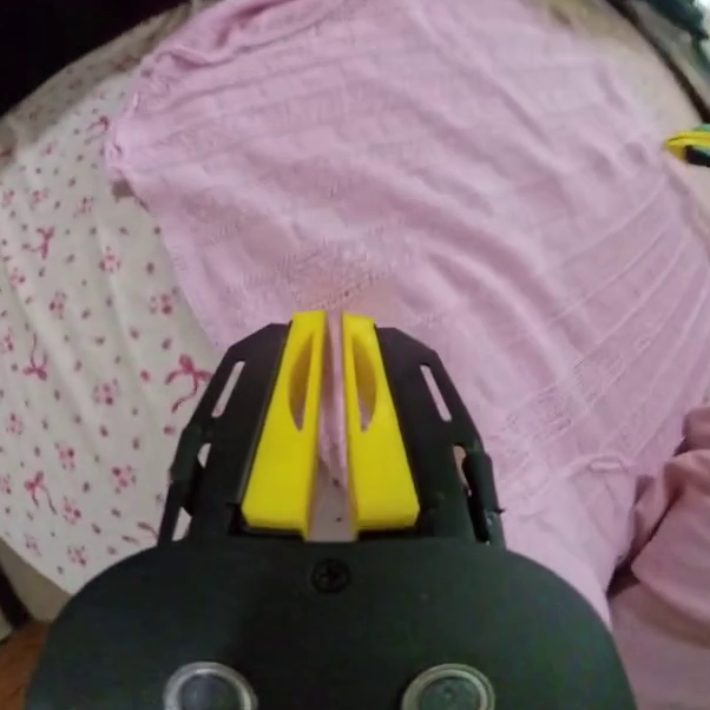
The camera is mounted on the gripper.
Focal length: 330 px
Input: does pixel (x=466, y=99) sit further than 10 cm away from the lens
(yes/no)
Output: Yes.
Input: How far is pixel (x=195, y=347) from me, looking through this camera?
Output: 20.3 cm.
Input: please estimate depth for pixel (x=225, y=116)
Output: 21.5 cm.
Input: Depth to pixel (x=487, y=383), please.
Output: 22.2 cm.
